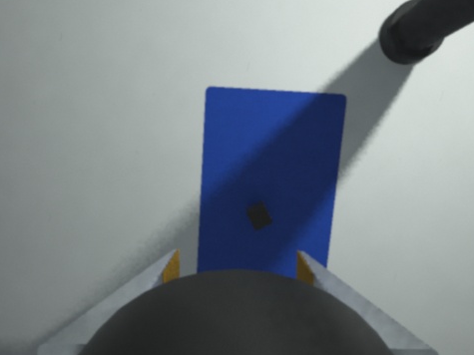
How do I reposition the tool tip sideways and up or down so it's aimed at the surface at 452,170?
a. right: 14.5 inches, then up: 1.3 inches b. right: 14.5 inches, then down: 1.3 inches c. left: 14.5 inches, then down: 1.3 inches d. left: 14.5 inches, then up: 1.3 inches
a. right: 14.5 inches, then up: 1.3 inches
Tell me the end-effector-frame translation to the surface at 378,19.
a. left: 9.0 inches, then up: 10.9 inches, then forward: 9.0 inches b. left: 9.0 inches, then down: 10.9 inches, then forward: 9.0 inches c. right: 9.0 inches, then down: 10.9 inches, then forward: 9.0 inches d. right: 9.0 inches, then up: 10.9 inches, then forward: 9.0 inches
d. right: 9.0 inches, then up: 10.9 inches, then forward: 9.0 inches
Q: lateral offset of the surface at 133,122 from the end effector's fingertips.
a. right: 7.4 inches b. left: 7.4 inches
b. left: 7.4 inches
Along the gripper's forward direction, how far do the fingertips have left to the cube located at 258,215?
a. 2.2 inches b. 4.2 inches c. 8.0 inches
c. 8.0 inches
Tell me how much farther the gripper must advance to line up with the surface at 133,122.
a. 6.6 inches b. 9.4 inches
b. 9.4 inches
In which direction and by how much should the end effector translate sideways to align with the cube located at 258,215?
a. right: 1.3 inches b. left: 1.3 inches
a. right: 1.3 inches
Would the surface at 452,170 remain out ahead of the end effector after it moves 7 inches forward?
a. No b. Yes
b. Yes
